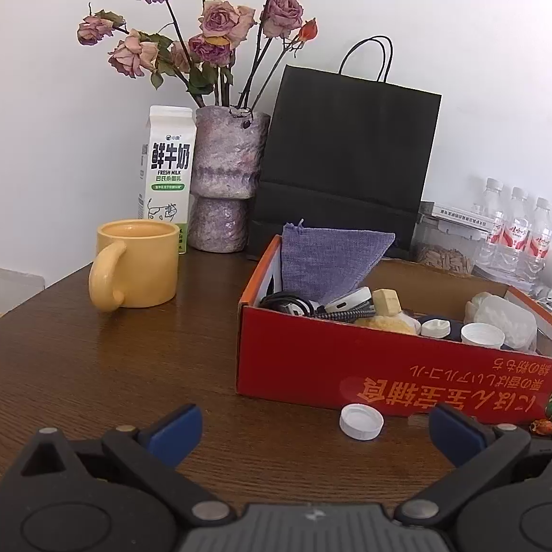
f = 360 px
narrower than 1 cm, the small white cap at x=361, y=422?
No
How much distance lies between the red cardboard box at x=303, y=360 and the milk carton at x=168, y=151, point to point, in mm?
404 mm
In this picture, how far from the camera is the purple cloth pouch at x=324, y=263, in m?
0.401 m
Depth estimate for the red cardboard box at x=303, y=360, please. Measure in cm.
23.3 cm
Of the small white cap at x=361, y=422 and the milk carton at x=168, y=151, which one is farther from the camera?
The milk carton
